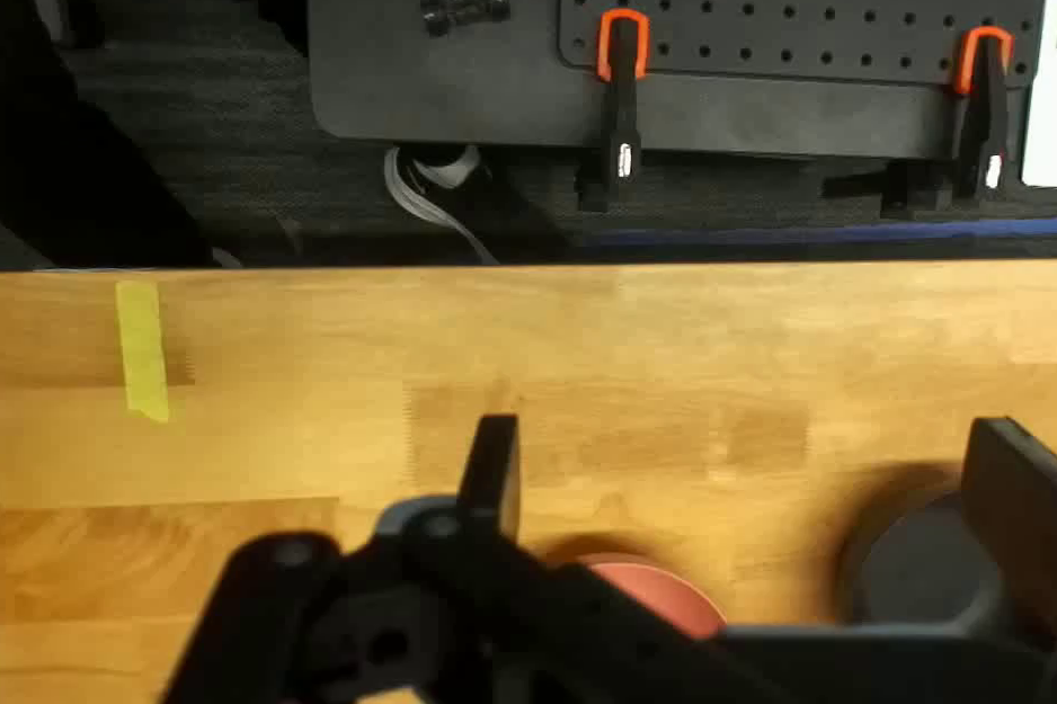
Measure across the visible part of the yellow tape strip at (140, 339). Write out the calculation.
True size ≈ 8.6 cm
Edge pixels: (135, 281), (148, 417)
Size in pixels = √((148 − 135)² + (417 − 281)²) = 137 px
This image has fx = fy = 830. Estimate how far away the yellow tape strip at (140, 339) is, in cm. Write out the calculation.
Distance from the camera = focal length × true size ÷ size in pixels = 830 × 8.6 ÷ 137 = 52.1 cm
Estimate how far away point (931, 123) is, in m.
0.556
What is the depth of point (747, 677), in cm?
7.8
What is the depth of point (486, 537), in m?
0.113
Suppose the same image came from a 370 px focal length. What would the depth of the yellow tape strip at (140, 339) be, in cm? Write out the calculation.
Distance from the camera = focal length × true size ÷ size in pixels = 370 × 8.6 ÷ 137 = 23.2 cm
